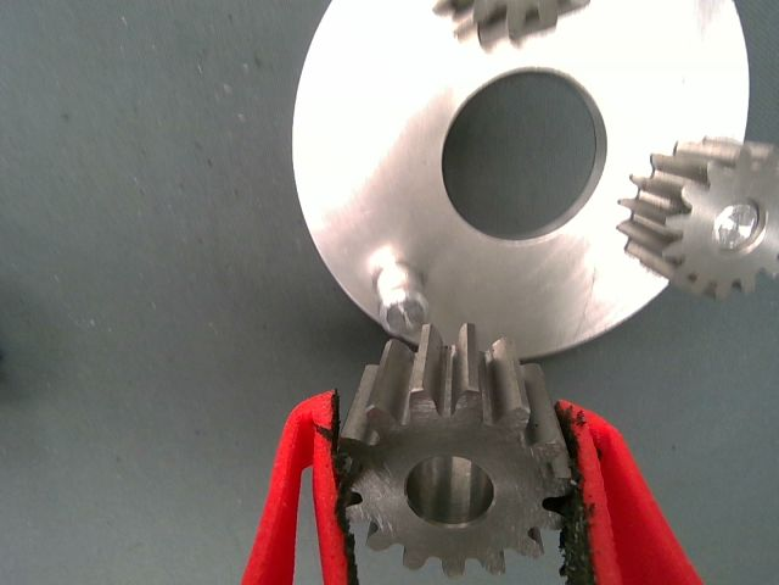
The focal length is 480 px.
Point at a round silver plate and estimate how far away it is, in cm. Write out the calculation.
Location: (377, 159)
Endpoints: (520, 46), (520, 351)
Span in the image = 351 - 46 = 305 px
Real span ≈ 9.8 cm
Distance from the camera = focal length * real span / span in the image = 480 * 9.8 / 305 = 15.4 cm
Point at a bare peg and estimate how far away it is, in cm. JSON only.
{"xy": [401, 293], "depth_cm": 14.7}
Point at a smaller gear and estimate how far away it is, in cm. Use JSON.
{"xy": [448, 485], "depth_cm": 8.9}
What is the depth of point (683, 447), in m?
0.207
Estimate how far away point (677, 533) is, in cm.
22.9
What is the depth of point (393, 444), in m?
0.079
